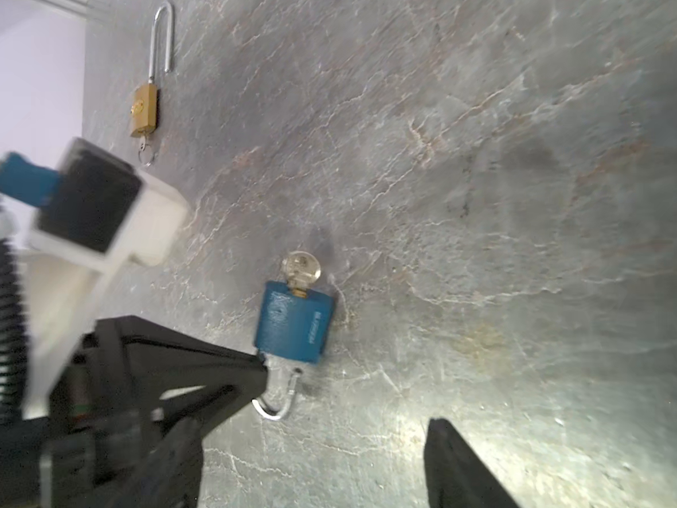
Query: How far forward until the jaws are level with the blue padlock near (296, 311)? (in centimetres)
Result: 9.9cm.
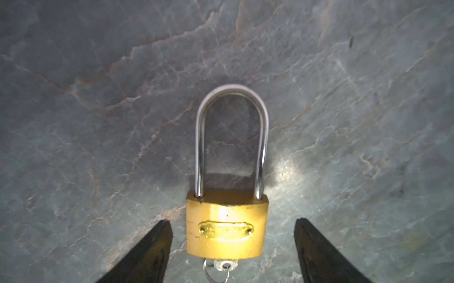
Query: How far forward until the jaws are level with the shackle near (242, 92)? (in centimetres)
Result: 3.7cm.
